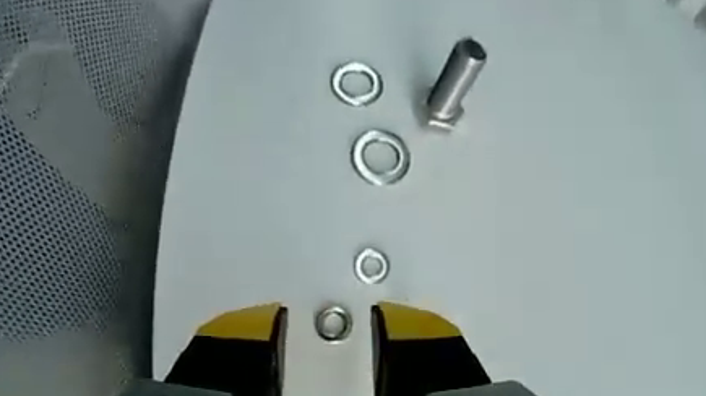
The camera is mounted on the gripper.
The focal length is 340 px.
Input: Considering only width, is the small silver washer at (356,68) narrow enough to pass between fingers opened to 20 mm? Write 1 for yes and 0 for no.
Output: 0
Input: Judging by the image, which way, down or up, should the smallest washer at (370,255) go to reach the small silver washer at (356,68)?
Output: Up.
